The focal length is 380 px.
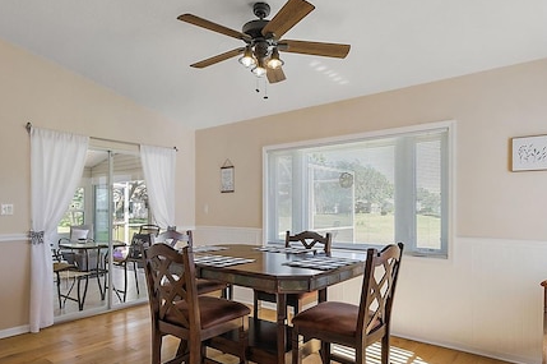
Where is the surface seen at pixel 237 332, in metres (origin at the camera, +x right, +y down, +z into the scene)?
(-0.24, 0.98, 2.38)

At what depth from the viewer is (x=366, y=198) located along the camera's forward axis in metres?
3.87

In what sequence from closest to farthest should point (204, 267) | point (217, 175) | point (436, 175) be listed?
point (204, 267)
point (436, 175)
point (217, 175)

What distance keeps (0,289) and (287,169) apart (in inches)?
124

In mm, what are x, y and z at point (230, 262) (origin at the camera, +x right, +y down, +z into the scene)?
(-276, 508, 2321)

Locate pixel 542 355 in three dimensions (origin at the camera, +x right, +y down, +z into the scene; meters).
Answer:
(1.85, 1.20, 2.60)

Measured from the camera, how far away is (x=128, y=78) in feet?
12.9

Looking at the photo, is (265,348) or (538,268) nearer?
(265,348)

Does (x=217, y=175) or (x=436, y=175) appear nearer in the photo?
(x=436, y=175)

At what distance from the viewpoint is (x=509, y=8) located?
8.22 feet

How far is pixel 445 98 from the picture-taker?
3353 mm

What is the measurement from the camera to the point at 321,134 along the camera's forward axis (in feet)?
13.4

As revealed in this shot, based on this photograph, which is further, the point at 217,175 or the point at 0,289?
the point at 217,175

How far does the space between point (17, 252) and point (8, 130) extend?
1149mm

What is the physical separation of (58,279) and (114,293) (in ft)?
2.24

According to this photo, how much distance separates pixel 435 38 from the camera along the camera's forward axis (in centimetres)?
288

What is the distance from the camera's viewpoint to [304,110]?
424 centimetres

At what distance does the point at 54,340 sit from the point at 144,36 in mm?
2799

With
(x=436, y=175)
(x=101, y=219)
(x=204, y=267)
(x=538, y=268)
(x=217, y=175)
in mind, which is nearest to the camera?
(x=204, y=267)

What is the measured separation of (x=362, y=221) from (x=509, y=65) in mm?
1796

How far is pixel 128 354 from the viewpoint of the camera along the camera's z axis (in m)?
2.97

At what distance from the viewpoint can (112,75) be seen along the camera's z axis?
392 cm

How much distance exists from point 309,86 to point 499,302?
8.20ft
